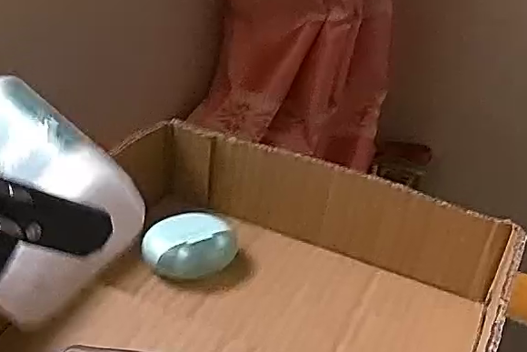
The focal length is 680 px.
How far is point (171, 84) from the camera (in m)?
0.952
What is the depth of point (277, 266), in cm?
43.6
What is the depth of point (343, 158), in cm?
104.1
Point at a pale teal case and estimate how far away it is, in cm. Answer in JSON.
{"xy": [192, 246], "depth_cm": 40.5}
